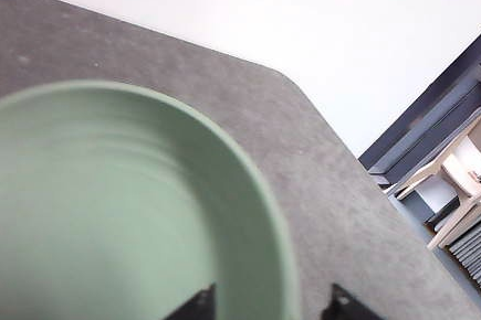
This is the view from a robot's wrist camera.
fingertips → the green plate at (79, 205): 0.149 m
